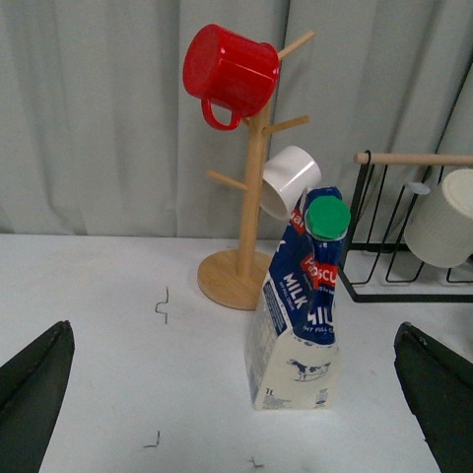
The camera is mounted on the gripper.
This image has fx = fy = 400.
1. Given the wrist camera frame, should the end effector be moved up or down to point directly at the milk carton seen at (298, 325)?
Down
2. how far do the fingers have to go forward to get to the milk carton seen at (298, 325)
6.2 inches
3. Sideways move to line up with the milk carton seen at (298, 325), please.
Right by 3.0 inches
